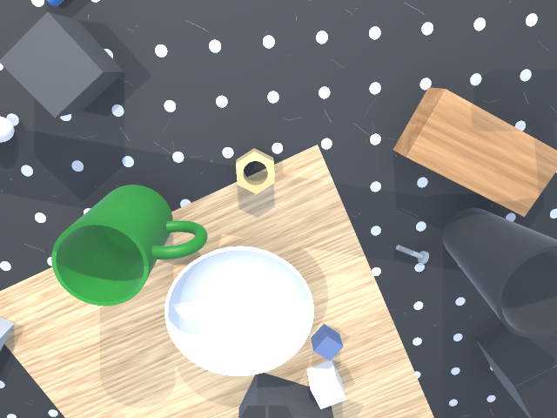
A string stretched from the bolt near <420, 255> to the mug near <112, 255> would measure 282 mm.
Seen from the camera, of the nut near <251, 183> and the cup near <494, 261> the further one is the nut.
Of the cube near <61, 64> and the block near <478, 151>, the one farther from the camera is the block.
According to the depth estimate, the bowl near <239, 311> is 407 mm from the camera.
